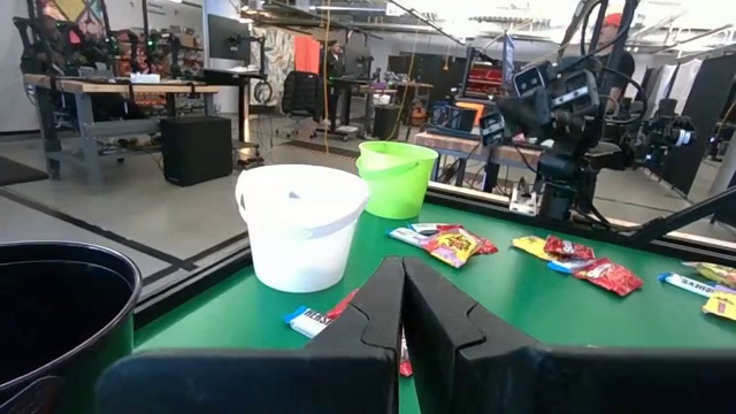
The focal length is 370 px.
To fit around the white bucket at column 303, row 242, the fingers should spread 12 cm.
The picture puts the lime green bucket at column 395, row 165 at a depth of 63 cm.
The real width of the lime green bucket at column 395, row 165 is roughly 12 cm.
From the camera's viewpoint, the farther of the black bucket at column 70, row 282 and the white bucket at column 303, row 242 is the white bucket.
